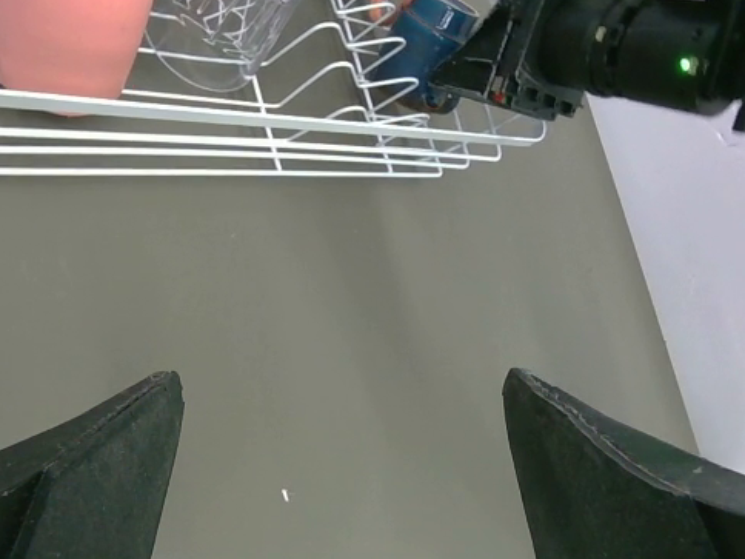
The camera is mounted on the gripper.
How big is the sideways gap from the hand to the rack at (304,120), and which way? Give it in mm. Format: JSON Positive means right.

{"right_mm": -27}

Side offset from my fingertips to the plain pink tumbler? Give it in mm. Format: JSON Positive means right.

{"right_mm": -120}

How far left or right of the fingertips is the blue mug? Give it in mm. Format: JSON Use signs: + is right.

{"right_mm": 69}

By how much should the gripper move forward to bring its tips level with the plain pink tumbler? Give it in mm. Format: JSON

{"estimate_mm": 186}

how far till the fingertips are even with the blue mug
Give it in mm. Format: JSON

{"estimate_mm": 363}

